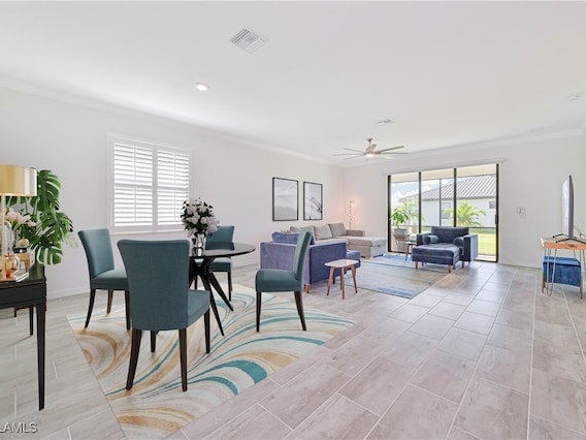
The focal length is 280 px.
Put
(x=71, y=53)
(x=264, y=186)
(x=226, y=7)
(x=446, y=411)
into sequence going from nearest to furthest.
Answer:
(x=446, y=411) < (x=226, y=7) < (x=71, y=53) < (x=264, y=186)

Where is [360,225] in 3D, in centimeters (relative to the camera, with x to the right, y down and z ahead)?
(212, 17, 858)

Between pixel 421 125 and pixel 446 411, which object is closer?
pixel 446 411

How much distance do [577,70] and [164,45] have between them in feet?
14.6

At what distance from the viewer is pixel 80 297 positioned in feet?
12.5

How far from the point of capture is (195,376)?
78.5 inches

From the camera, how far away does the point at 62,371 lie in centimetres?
208

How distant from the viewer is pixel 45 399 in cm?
177

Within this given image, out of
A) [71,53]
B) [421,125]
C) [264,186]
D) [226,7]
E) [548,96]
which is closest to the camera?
[226,7]

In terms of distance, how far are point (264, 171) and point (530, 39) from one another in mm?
4969

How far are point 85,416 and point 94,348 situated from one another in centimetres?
96

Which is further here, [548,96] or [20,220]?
[548,96]

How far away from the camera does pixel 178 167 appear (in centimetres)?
499

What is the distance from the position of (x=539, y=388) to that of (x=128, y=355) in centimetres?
303

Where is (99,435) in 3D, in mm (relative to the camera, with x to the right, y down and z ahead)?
(-1023, 1140, 1476)

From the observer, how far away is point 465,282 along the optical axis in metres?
4.55

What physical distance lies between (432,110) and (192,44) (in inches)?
138

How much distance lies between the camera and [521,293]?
3.93m

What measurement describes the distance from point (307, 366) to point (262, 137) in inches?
189

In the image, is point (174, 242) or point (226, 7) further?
point (226, 7)

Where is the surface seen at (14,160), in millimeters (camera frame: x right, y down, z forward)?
(-3473, -743, 3495)

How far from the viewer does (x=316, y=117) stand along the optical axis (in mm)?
4612

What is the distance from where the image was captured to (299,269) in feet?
9.11
